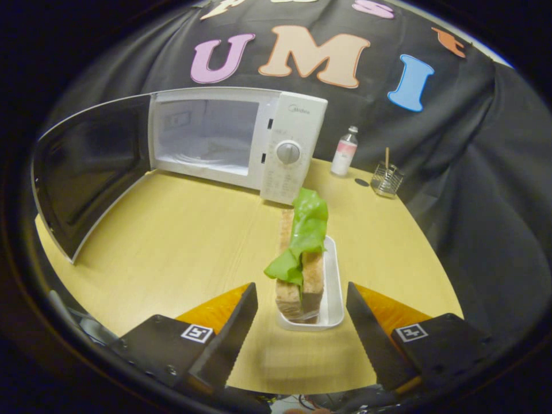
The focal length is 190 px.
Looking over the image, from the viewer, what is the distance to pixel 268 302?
0.221m

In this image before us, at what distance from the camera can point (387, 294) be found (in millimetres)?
240

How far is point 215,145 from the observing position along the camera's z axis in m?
0.424

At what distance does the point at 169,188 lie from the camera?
403 millimetres

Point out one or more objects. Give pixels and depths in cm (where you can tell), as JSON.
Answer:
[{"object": "desk", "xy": [187, 241], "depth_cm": 28.8}, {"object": "white tray", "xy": [333, 287]}, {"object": "green leaf", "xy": [309, 229], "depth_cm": 16.0}]

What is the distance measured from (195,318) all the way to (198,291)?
0.153m

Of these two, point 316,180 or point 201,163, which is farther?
point 316,180

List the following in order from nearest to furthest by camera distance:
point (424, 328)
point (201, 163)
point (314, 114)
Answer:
point (424, 328)
point (314, 114)
point (201, 163)

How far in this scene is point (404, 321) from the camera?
67mm

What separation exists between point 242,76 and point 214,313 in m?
0.799

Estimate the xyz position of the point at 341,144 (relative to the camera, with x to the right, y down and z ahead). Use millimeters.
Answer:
(213, -241, 554)

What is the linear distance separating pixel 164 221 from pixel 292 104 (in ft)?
1.104

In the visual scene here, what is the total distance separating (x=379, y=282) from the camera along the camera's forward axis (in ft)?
0.863

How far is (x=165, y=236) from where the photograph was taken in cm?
28.6

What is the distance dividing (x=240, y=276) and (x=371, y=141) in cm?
71.0

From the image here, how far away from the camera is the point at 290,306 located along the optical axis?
138mm

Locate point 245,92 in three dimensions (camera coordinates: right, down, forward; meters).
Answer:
(-0.068, -0.246, 0.287)
